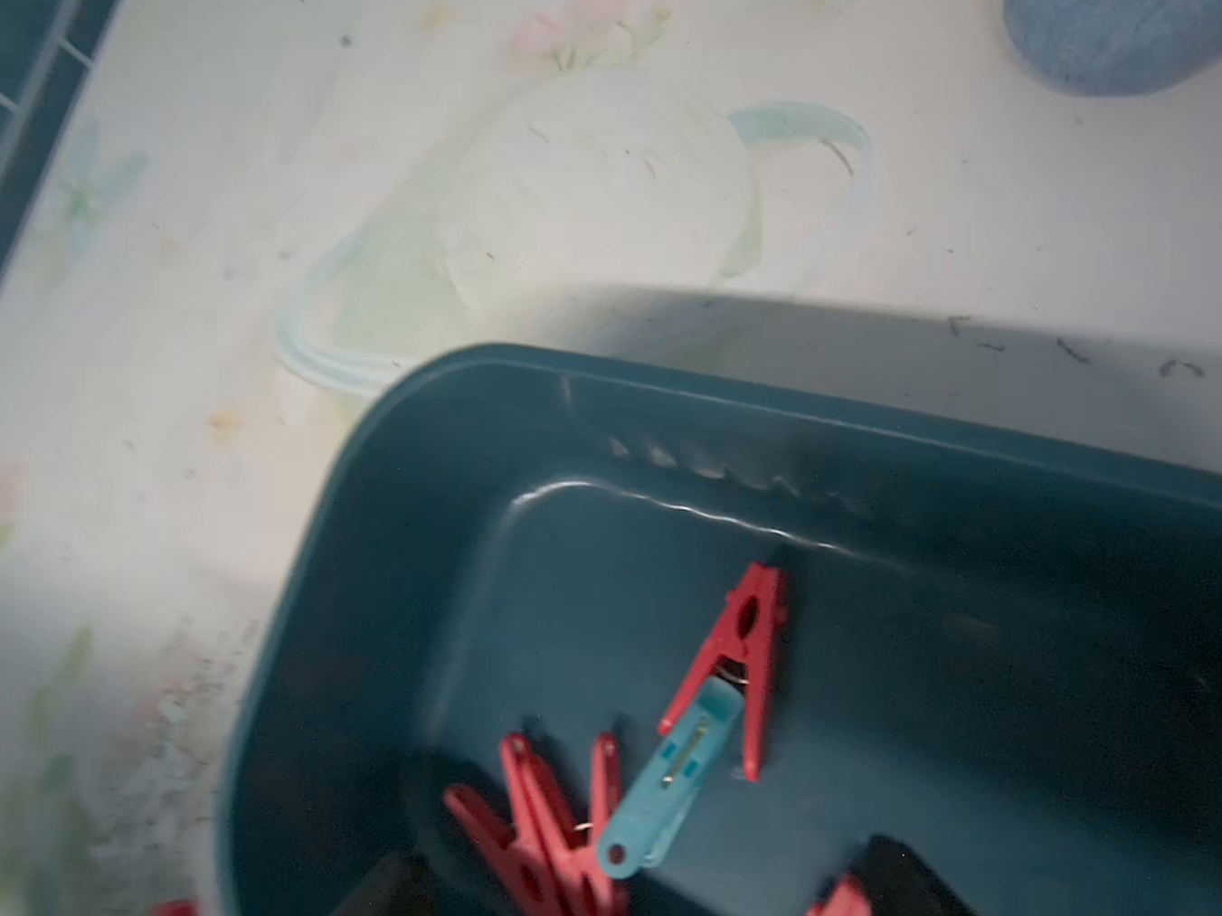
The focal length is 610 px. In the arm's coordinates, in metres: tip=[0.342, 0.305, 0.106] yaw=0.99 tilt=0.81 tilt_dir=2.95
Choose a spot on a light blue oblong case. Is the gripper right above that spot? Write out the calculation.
Light blue oblong case: pixel (1145, 27)
Spot straight below the gripper: (747, 797)
Gap right in the image ≈ 0.117 m
Gap up in the image ≈ 0.184 m
Image right, in the arm's axes = (cos(yaw), sin(yaw)) = (cos(0.99), sin(0.99)) = (0.549, 0.836)
Image up, in the arm's axes = (-sin(yaw), cos(yaw)) = (-0.836, 0.549)
Move = gap right · image right + gap up · image up = 0.117 · (0.549, 0.836) + 0.184 · (-0.836, 0.549) = (-0.090, 0.199) m
Goal = tip + move = (0.342, 0.305) + (-0.090, 0.199) = (0.252, 0.504) m
Length of the move = √((-0.090)² + 0.199²) = 0.218 m
Lined up (within 0.02 m)? 0.218 ≥ 0.02, so no
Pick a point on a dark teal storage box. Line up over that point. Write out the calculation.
Dark teal storage box: pixel (411, 384)
Spot straight below the gripper: (747, 797)
Gap right in the image ≈ -0.076 m
Gap up in the image ≈ 0.102 m
Image right, in the arm's axes = (cos(yaw), sin(yaw)) = (cos(0.99), sin(0.99)) = (0.549, 0.836)
Image up, in the arm's axes = (-sin(yaw), cos(yaw)) = (-0.836, 0.549)
Move = gap right · image right + gap up · image up = -0.076 · (0.549, 0.836) + 0.102 · (-0.836, 0.549) = (-0.127, -0.008) m
Goal = tip + move = (0.342, 0.305) + (-0.127, -0.008) = (0.215, 0.297) m
Length of the move = √((-0.127)² + (-0.008)²) = 0.127 m
Lined up before the move (within 0.02 m)? 0.127 ≥ 0.02, so no
